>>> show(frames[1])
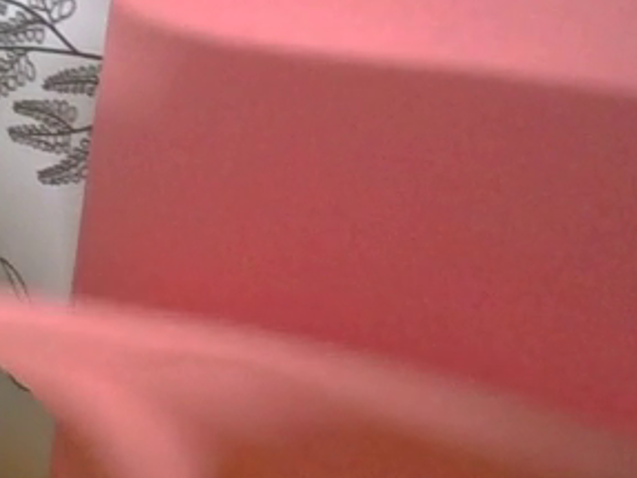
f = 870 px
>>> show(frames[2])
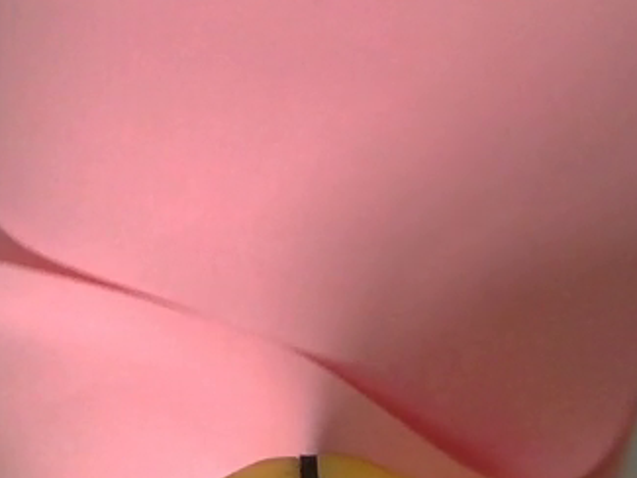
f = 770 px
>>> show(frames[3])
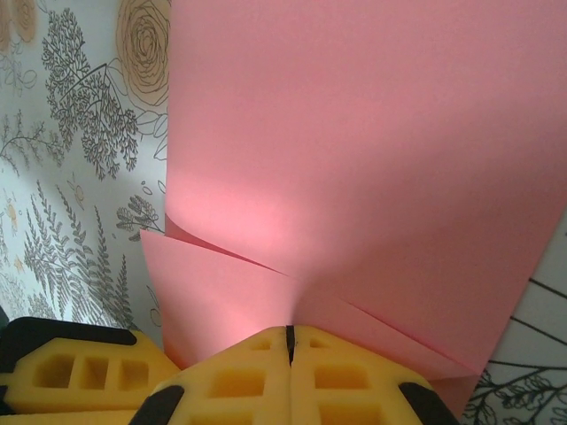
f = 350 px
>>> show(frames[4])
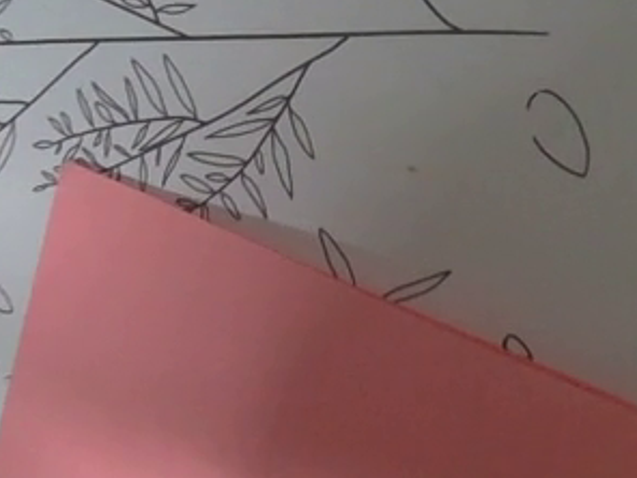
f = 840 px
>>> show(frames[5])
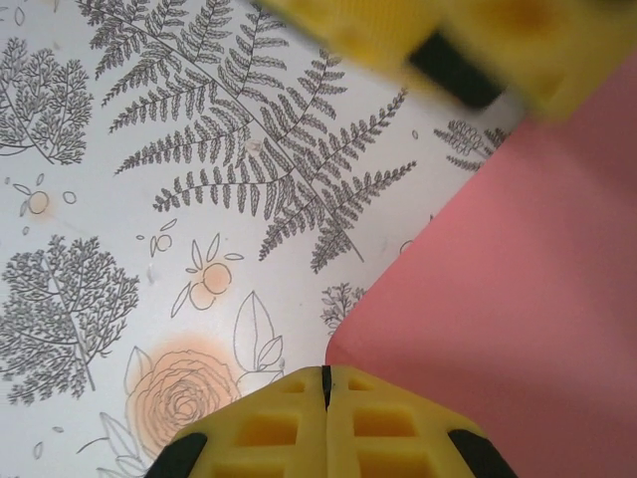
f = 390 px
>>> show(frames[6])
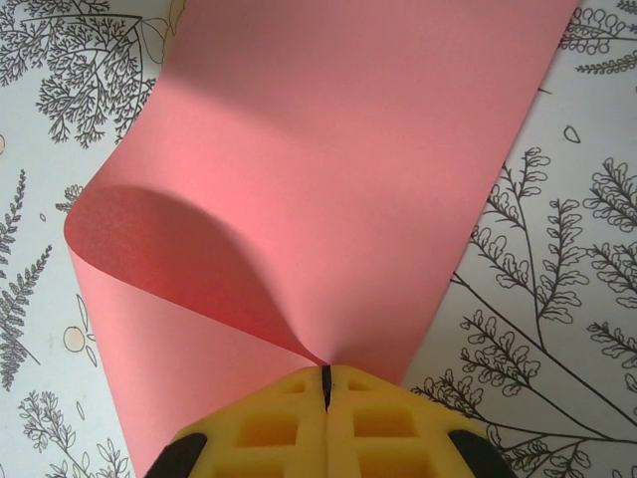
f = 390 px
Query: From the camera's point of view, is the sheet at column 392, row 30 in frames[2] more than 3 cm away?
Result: Yes
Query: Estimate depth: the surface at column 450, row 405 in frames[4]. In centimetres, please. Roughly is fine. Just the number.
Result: 10
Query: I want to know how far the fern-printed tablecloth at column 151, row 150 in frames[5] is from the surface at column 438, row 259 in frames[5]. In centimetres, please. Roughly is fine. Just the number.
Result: 11
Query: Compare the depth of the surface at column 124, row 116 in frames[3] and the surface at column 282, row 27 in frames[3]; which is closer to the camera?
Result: surface at column 282, row 27 in frames[3]
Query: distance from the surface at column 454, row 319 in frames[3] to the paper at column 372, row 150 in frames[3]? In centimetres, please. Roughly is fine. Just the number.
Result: 4
